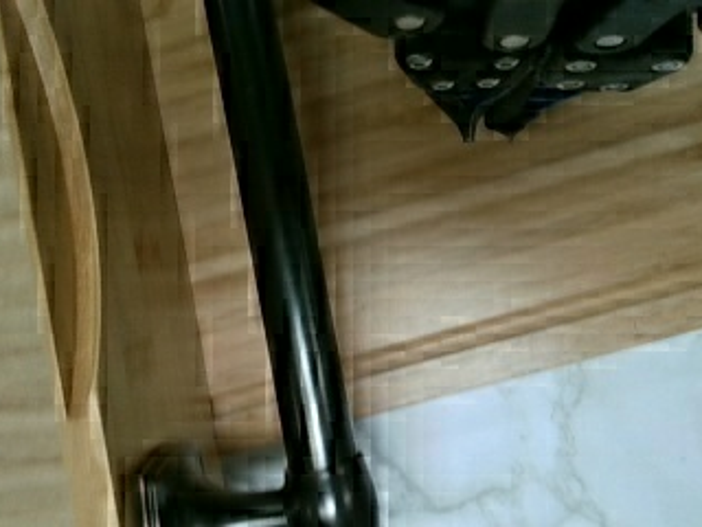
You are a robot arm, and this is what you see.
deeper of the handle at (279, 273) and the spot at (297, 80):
The spot at (297, 80)
